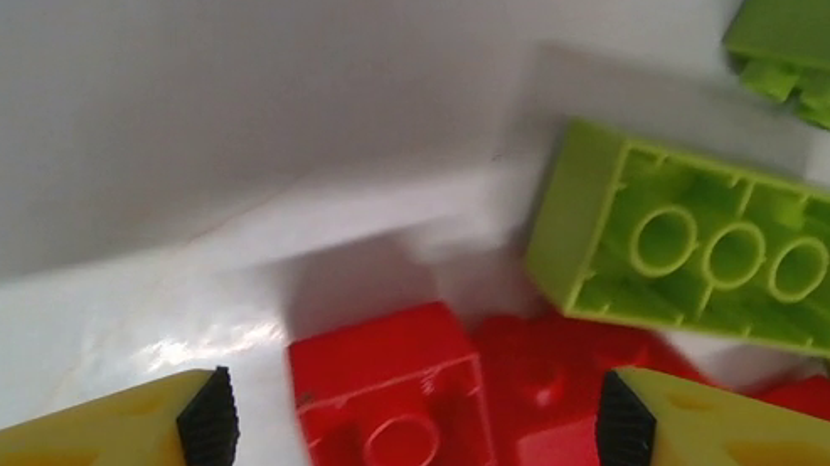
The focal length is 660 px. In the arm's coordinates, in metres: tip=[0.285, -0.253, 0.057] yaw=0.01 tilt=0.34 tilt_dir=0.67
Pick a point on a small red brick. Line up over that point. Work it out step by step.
Small red brick: at (394, 434)
Spot straight below the gripper: (362, 292)
Error right in the picture ≈ 0.001 m
Error up in the picture ≈ -0.018 m
Picture right, in the arm's axes = (cos(yaw), sin(yaw)) = (cos(0.01), sin(0.01)) = (1.000, 0.010)
Picture up, in the arm's axes = (-sin(yaw), cos(yaw)) = (-0.010, 1.000)
Move = error right · picture right + error up · picture up = 0.001 · (1.000, 0.010) + (-0.018) · (-0.010, 1.000) = (0.001, -0.018) m
New position = tip + move = (0.285, -0.253) + (0.001, -0.018) = (0.286, -0.271) m
Distance to move = √(0.001² + (-0.018)²) = 0.018 m
Already lined up (within 0.02 m)? 0.018 < 0.02, so yes
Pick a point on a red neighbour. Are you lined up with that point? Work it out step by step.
Red neighbour: at (554, 426)
Spot straight below the gripper: (362, 292)
Error right in the picture ≈ 0.026 m
Error up in the picture ≈ -0.014 m
Picture right, in the arm's axes = (cos(yaw), sin(yaw)) = (cos(0.01), sin(0.01)) = (1.000, 0.010)
Picture up, in the arm's axes = (-sin(yaw), cos(yaw)) = (-0.010, 1.000)
Move = error right · picture right + error up · picture up = 0.026 · (1.000, 0.010) + (-0.014) · (-0.010, 1.000) = (0.026, -0.014) m
New position = tip + move = (0.285, -0.253) + (0.026, -0.014) = (0.311, -0.267) m
Distance to move = √(0.026² + (-0.014)²) = 0.030 m
Lined up (within 0.02 m)? 0.030 ≥ 0.02, so no
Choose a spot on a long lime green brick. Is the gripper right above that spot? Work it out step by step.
Long lime green brick: at (711, 258)
Spot straight below the gripper: (362, 292)
Error right in the picture ≈ 0.064 m
Error up in the picture ≈ 0.006 m
Picture right, in the arm's axes = (cos(yaw), sin(yaw)) = (cos(0.01), sin(0.01)) = (1.000, 0.010)
Picture up, in the arm's axes = (-sin(yaw), cos(yaw)) = (-0.010, 1.000)
Move = error right · picture right + error up · picture up = 0.064 · (1.000, 0.010) + 0.006 · (-0.010, 1.000) = (0.064, 0.007) m
New position = tip + move = (0.285, -0.253) + (0.064, 0.007) = (0.349, -0.246) m
Distance to move = √(0.064² + 0.007²) = 0.064 m
Lined up (within 0.02 m)? 0.064 ≥ 0.02, so no
